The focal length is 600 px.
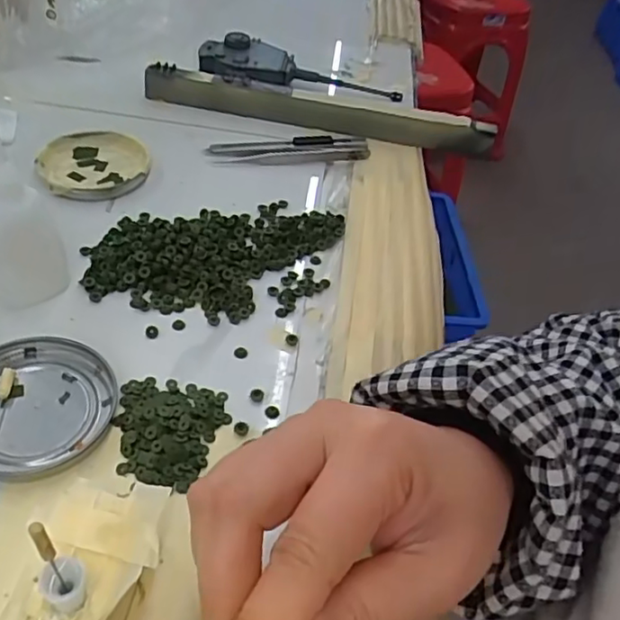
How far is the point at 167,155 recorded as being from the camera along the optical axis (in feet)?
1.50

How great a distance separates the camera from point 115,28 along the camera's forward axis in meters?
0.60

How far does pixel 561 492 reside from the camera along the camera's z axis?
0.21m

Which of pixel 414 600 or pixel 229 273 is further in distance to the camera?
pixel 229 273

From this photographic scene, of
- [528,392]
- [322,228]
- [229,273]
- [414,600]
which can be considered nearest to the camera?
[414,600]

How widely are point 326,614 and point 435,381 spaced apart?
0.339 feet

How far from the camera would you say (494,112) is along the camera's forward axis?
7.122 ft

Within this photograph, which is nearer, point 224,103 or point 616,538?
point 616,538

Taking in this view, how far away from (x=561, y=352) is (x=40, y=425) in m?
0.27

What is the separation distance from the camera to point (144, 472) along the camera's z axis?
0.27 meters

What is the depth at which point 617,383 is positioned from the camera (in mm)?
314

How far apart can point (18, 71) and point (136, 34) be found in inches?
5.12

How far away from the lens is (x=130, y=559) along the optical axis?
209 mm

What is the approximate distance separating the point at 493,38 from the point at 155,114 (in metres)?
1.68

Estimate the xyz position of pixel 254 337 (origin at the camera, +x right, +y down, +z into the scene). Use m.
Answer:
(-0.032, 0.016, 0.339)

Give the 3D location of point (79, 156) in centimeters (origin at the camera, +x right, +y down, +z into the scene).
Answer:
(-17.5, -11.7, 44.5)

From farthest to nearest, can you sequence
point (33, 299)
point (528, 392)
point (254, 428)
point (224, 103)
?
point (224, 103) > point (33, 299) > point (254, 428) > point (528, 392)

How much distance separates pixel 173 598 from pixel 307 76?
473mm

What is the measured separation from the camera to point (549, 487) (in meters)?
0.21

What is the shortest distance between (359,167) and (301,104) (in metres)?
0.08

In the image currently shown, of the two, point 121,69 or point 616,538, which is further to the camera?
point 121,69

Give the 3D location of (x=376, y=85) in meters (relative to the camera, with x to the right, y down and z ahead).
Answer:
(0.063, -0.217, 0.592)

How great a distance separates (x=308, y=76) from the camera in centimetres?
56.9
